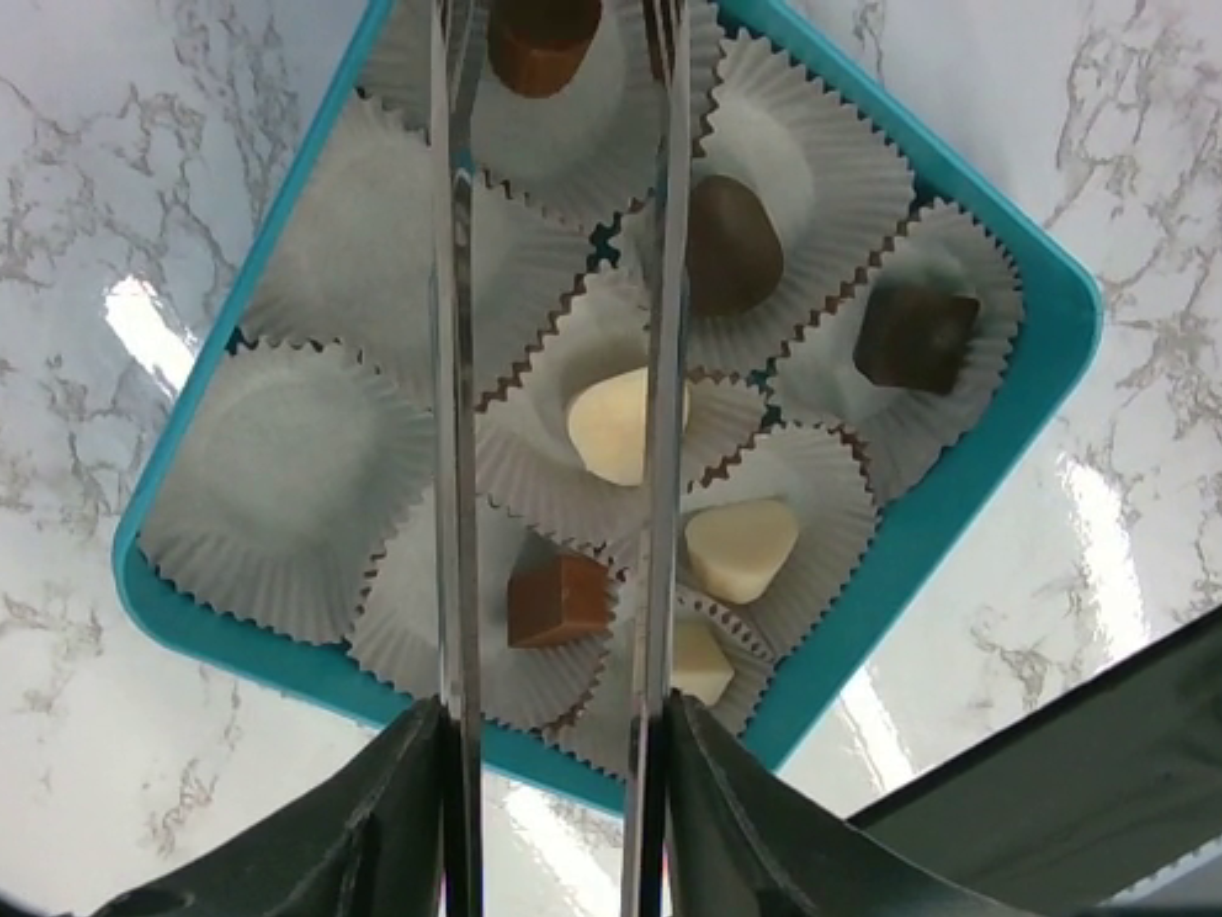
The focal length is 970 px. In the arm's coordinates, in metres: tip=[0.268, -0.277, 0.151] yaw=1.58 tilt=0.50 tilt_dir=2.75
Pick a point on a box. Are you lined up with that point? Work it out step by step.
Box: pixel (994, 417)
Going straight down, the gripper lands at: (553, 716)
Error right in the picture ≈ 0.142 m
Error up in the picture ≈ 0.014 m
Picture right, in the arm's axes = (cos(yaw), sin(yaw)) = (cos(1.58), sin(1.58)) = (-0.009, 1.000)
Picture up, in the arm's axes = (-sin(yaw), cos(yaw)) = (-1.000, -0.009)
Move = error right × picture right + error up × picture up = 0.142 × (-0.009, 1.000) + 0.014 × (-1.000, -0.009) = (-0.015, 0.142) m
New position = tip + move = (0.268, -0.277) + (-0.015, 0.142) = (0.253, -0.135) m
Length of the move = √((-0.015)² + 0.142²) = 0.143 m
Lined up (within 0.02 m)? 0.143 ≥ 0.02, so no
